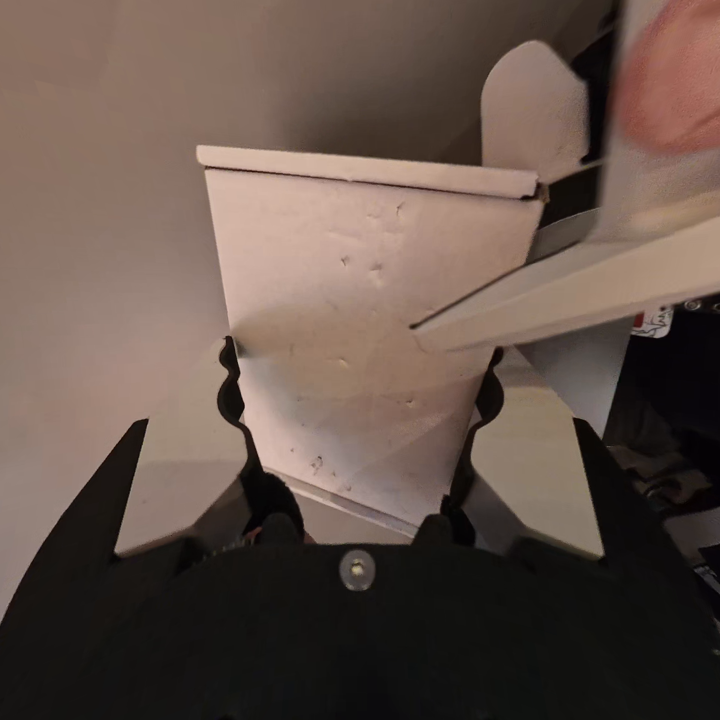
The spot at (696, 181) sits 4.7 centimeters from the camera.
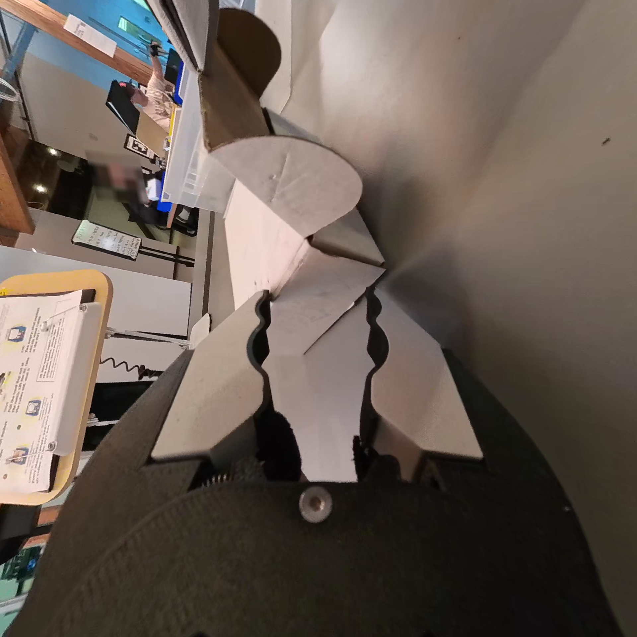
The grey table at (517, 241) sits 10.4 centimeters from the camera.
